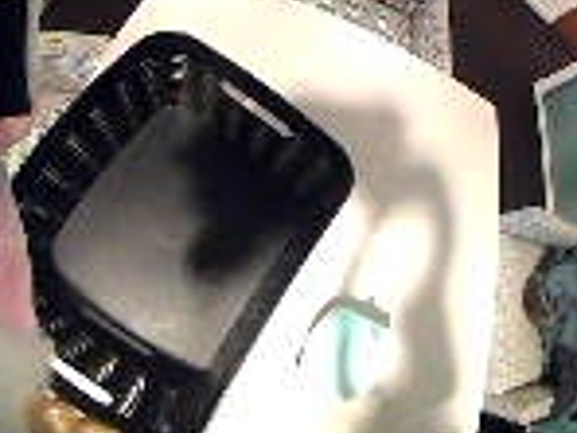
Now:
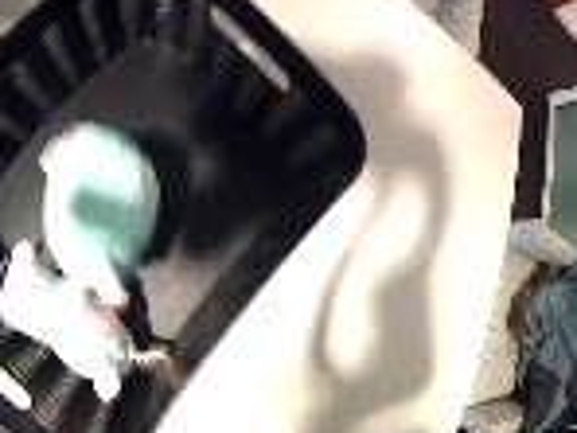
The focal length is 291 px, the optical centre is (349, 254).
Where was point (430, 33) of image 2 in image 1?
[402, 58]
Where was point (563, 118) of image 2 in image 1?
[552, 104]
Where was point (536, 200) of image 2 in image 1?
[536, 188]
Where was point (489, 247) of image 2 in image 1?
[485, 246]
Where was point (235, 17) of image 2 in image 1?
[236, 84]
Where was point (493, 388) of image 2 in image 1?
[521, 373]
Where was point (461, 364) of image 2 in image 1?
[475, 349]
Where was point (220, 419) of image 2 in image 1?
[267, 410]
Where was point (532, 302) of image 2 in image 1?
[545, 286]
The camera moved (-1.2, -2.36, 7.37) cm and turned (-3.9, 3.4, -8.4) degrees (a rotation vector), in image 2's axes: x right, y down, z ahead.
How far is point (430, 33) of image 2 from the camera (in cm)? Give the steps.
In image 1: (402, 58)
Lens distortion: too large to triangulate
Depth: about 45.0 cm
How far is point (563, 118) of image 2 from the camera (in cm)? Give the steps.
In image 1: (552, 104)
Lens distortion: too large to triangulate
Depth: about 208.5 cm
